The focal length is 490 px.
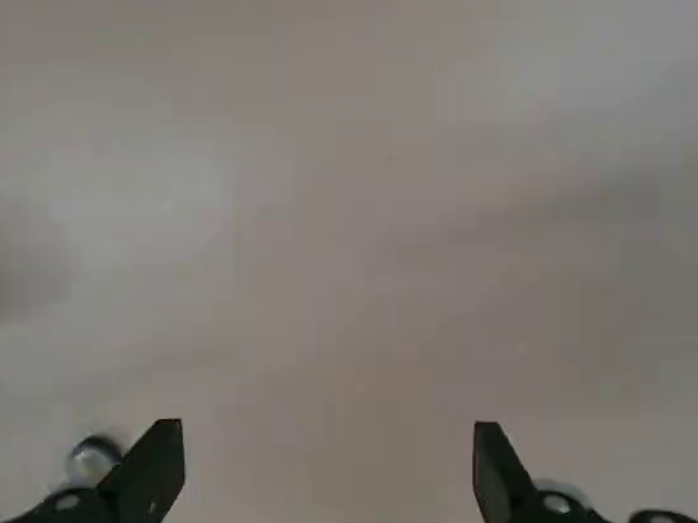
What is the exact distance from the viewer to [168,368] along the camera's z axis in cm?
50.5

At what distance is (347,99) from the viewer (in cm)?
44.7

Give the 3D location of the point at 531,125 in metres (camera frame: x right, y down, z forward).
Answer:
(0.167, -0.125, 0.448)

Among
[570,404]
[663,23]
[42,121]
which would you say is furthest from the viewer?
[570,404]

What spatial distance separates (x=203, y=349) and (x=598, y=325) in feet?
1.306

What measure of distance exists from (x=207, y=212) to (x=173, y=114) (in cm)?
9.3

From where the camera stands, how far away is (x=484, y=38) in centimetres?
43.4

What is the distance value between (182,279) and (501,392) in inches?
13.49

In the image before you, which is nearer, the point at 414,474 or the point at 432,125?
the point at 432,125

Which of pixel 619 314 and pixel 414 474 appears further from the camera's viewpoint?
pixel 414 474

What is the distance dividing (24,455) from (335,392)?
13.55 inches

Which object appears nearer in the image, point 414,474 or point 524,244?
point 524,244

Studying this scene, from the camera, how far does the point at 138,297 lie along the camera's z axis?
49.0cm

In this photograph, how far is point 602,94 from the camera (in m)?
0.441

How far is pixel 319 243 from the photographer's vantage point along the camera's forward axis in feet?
1.559

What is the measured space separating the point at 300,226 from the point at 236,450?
0.820 feet

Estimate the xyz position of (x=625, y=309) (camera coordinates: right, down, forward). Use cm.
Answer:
(27.5, 4.7, 48.1)

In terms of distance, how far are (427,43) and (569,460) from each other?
44.6 cm

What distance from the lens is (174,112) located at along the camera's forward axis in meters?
0.453

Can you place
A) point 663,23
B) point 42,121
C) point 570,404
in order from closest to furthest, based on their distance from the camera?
point 663,23, point 42,121, point 570,404

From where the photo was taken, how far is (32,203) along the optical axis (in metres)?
0.474

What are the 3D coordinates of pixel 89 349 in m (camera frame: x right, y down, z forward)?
(-0.264, 0.090, 0.503)

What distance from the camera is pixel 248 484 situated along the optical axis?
530 mm
